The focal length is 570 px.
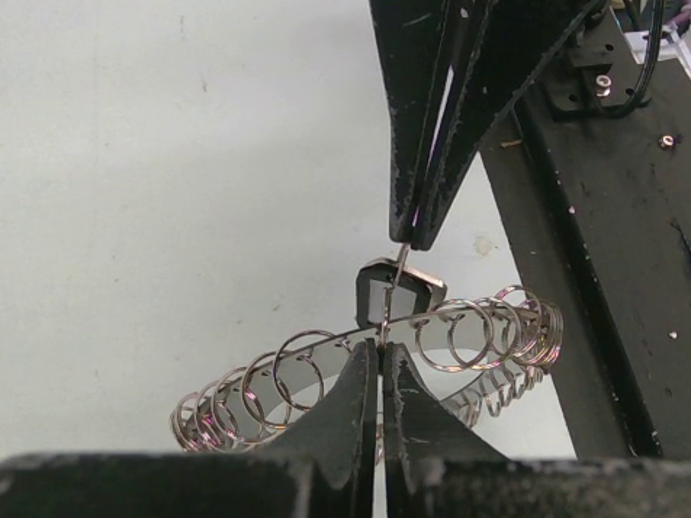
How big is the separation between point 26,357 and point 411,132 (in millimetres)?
260

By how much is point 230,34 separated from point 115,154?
118 millimetres

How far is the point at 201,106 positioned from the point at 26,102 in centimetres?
10.9

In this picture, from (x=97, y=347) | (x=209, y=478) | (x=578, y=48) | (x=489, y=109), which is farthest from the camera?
(x=578, y=48)

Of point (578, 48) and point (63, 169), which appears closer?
point (63, 169)

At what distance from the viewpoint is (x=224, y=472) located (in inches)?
1.35

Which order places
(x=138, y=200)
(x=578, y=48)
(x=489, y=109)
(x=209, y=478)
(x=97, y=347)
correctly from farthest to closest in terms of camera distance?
(x=578, y=48), (x=138, y=200), (x=97, y=347), (x=489, y=109), (x=209, y=478)

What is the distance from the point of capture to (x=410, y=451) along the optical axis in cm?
7.8

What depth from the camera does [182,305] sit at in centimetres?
30.7

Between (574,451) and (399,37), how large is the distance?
234 mm

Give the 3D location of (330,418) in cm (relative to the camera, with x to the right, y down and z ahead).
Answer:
(-0.2, 2.7, 9.4)

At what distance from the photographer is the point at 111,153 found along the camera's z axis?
0.354m

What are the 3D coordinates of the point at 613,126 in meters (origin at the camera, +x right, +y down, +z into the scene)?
(0.171, -0.085, 0.354)

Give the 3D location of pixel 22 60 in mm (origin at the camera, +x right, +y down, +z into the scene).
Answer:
(-210, -129, 391)

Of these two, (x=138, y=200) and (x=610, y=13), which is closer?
(x=138, y=200)

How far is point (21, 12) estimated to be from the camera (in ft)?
1.351

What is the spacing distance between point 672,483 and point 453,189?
0.331ft

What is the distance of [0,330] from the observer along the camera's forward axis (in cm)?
30.3

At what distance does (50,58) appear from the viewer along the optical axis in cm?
39.1

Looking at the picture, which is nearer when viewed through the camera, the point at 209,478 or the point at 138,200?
the point at 209,478

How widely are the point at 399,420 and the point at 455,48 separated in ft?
0.222

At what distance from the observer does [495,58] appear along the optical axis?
0.328ft

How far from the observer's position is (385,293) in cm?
15.8
